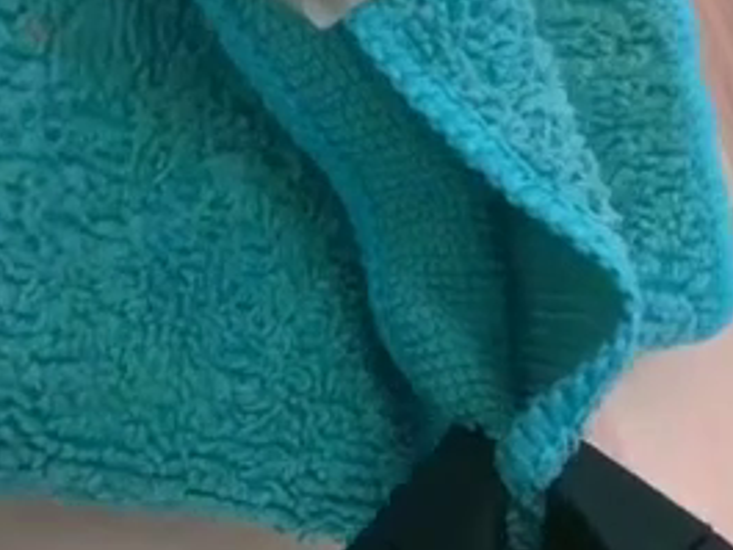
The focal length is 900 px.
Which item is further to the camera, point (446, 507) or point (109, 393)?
point (109, 393)

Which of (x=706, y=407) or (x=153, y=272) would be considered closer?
(x=153, y=272)

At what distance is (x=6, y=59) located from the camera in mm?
106

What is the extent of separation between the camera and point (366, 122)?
0.111 m

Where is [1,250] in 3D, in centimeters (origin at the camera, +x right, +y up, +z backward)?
(-4.1, 0.3, -10.4)

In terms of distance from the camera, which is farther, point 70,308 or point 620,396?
point 620,396

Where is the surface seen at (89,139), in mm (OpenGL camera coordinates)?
(-33, 16, -109)

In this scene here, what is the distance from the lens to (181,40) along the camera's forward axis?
11.3cm

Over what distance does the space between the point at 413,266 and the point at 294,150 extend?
2.1 cm

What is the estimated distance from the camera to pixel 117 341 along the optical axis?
10.7 centimetres

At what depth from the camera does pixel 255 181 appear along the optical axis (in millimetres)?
115

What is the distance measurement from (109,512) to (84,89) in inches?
2.03

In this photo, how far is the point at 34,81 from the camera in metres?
0.107

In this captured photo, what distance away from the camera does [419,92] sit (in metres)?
0.107

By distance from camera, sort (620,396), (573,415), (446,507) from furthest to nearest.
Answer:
(620,396) → (573,415) → (446,507)

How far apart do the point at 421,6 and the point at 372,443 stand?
5.4 cm

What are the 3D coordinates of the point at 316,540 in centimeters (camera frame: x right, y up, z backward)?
(-0.7, -3.6, -12.0)

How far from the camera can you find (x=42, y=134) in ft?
0.351

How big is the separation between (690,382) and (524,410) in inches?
2.08

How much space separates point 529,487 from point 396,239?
38 millimetres

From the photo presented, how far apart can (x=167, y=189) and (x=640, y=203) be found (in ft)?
0.210

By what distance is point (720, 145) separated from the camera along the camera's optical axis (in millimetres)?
151

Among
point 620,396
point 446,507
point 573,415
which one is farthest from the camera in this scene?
point 620,396
